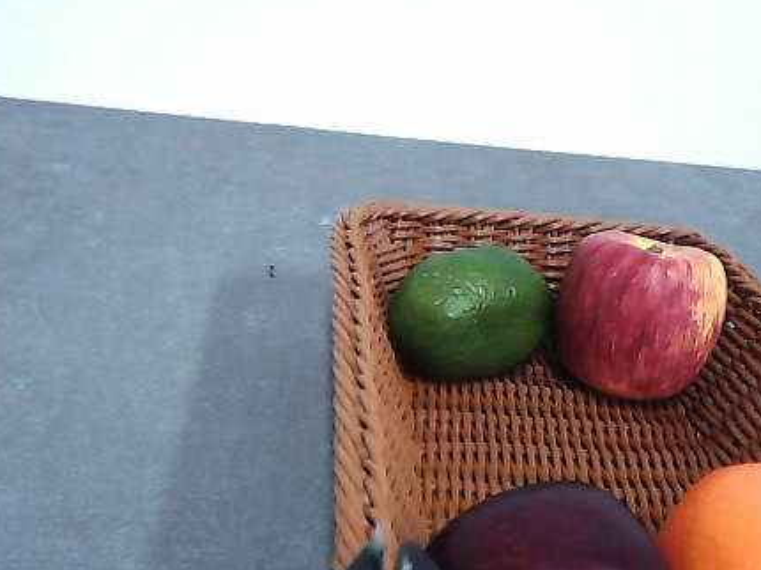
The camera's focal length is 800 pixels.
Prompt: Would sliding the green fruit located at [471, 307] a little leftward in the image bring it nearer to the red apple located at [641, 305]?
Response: no

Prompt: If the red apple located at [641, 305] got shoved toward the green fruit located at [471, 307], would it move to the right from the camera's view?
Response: no

